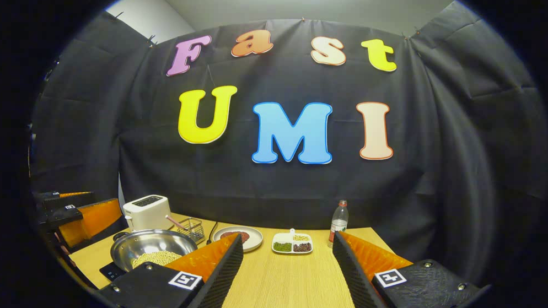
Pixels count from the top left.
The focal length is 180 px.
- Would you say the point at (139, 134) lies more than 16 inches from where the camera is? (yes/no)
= yes
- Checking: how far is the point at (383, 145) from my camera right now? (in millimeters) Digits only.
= 702
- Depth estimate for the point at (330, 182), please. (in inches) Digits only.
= 29.3
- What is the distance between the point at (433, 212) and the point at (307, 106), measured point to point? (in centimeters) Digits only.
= 88.9
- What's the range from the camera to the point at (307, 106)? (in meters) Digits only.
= 0.771
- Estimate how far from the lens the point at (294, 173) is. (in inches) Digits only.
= 30.3
